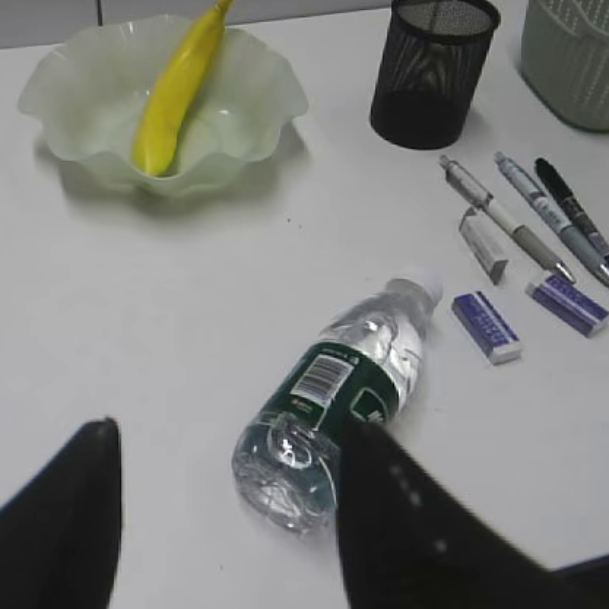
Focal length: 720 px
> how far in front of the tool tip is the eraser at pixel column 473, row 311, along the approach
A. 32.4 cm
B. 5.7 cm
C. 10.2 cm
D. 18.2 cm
A
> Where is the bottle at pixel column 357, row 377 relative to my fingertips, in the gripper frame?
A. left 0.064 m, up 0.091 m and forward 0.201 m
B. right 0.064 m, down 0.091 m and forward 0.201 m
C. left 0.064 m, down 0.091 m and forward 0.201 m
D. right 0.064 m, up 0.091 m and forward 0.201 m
B
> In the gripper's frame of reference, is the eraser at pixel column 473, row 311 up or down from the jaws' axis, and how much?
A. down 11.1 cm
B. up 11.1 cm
A
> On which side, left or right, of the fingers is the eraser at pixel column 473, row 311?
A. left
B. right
B
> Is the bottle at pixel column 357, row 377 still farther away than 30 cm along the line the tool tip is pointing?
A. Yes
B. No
B
